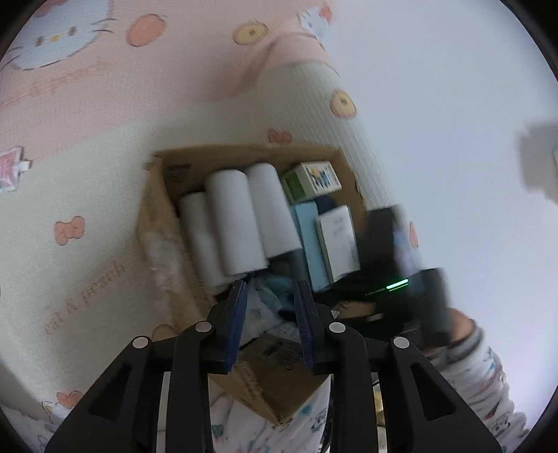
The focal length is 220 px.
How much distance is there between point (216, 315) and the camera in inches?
3.43

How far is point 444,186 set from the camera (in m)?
0.324

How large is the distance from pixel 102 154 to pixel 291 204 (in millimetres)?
305

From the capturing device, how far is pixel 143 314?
0.234 metres

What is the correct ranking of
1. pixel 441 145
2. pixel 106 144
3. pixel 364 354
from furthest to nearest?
pixel 441 145, pixel 106 144, pixel 364 354

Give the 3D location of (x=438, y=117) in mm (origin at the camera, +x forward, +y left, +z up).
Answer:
(279, -311, 219)

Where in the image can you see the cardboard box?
(167, 223)

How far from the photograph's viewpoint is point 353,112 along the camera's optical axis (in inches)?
11.38

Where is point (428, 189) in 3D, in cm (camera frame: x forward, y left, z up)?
(34.2, -30.1, 8.5)

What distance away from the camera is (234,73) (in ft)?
1.071

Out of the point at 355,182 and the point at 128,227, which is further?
the point at 355,182

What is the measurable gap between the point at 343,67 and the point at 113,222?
0.498m

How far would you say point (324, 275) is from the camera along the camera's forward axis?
0.880ft

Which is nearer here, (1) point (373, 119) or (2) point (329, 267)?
(2) point (329, 267)

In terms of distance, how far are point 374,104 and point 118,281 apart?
0.520 metres

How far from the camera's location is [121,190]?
25.1 centimetres

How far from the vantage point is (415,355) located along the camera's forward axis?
0.058 m

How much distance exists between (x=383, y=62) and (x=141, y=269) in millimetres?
556
